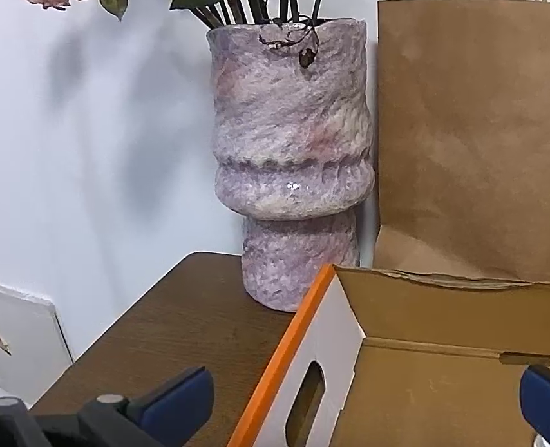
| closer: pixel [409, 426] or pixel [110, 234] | Pixel [409, 426] |
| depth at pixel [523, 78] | 31.3 cm |
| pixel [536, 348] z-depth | 31.5 cm |
